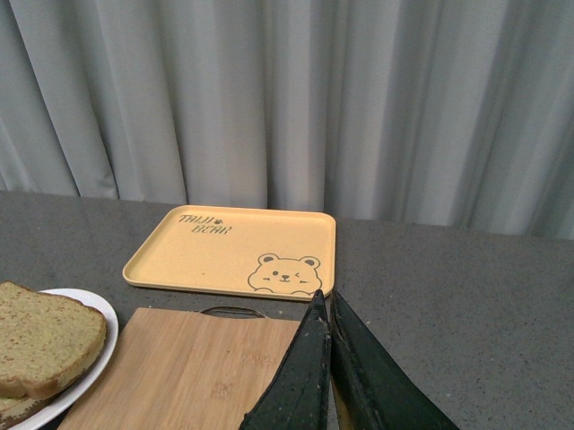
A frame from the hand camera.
Prompt: does the cutting board at (178,371) sit closer to the lens than the surface at (126,51) does
Response: Yep.

Prompt: distance from the surface at (317,142) to the cutting board at (178,371)? (in m)
Response: 0.422 m.

Prompt: Is it the surface at (54,258) or the surface at (87,309) that's closer to the camera?
Response: The surface at (87,309).

Prompt: How far away does the surface at (317,142) sit from the point where this was shot? (in m)
Response: 0.625 m.

Prompt: the depth at the surface at (280,177)? (in m)
Response: 0.677 m.

Prompt: Camera-to-surface at (413,123) range? (in m)
Response: 0.615 m.

